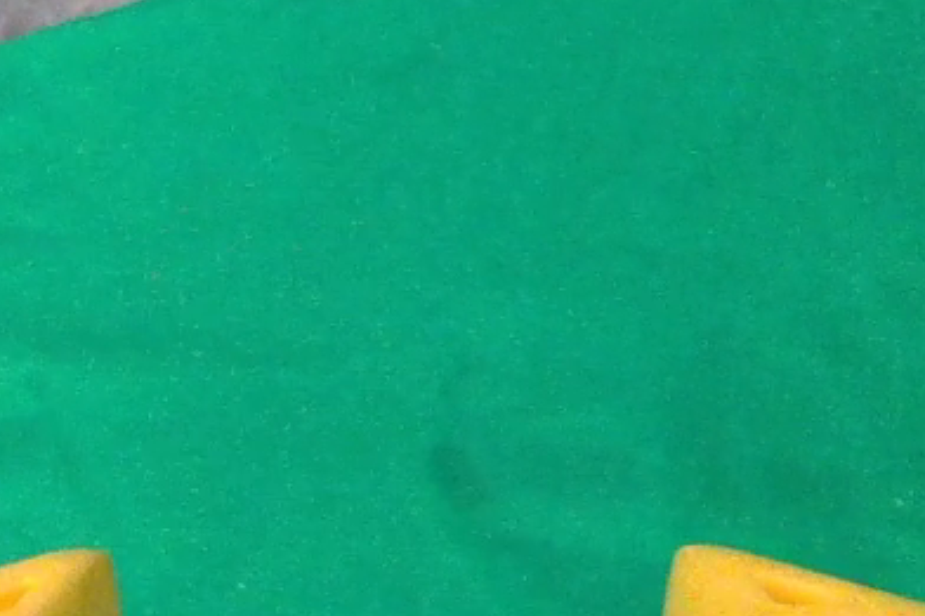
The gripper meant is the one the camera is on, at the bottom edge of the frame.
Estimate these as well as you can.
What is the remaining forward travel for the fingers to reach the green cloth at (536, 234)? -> 10 centimetres.
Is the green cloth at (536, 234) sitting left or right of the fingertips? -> Right.
